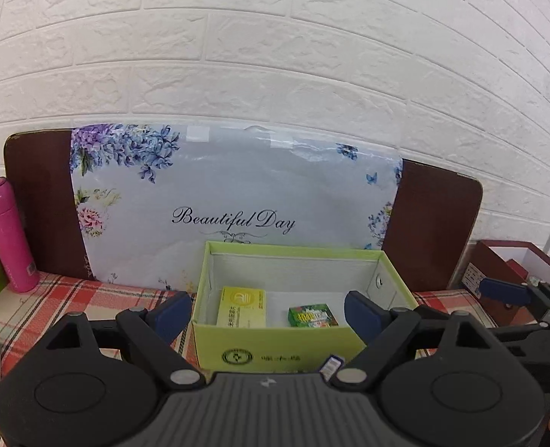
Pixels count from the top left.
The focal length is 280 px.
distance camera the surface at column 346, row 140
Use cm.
approx. 38.4 centimeters
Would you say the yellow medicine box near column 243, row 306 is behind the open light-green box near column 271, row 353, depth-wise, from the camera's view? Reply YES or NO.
YES
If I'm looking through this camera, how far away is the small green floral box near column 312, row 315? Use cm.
approx. 38.5 centimeters
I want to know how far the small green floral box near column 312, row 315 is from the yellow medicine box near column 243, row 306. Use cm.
approx. 9.9 centimeters
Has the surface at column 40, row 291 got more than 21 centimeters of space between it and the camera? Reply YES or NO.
YES
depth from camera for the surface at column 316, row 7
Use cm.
approx. 29.3 centimeters
